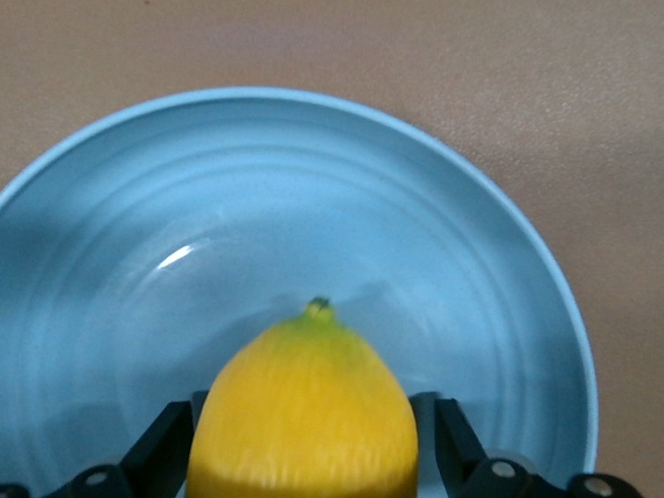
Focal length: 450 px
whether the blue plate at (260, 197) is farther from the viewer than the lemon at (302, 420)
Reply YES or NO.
YES
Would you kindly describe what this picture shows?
A yellow, lemon-like fruit with a greenish tip sits between the black jaws of a gripper, over a round light blue dish on a brown surface.
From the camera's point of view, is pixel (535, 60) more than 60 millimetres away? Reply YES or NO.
YES
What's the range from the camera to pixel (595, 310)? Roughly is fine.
approximately 149 millimetres
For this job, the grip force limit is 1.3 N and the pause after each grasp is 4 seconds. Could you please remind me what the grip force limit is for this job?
The grip force limit is 1.3 N.
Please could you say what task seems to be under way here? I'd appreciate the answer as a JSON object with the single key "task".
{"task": "picking up a yellow fruit from a blue dish or placing it there"}
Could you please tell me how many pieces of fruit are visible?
Just one
